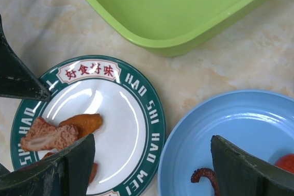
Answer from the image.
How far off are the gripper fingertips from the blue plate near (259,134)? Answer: 6.5 in
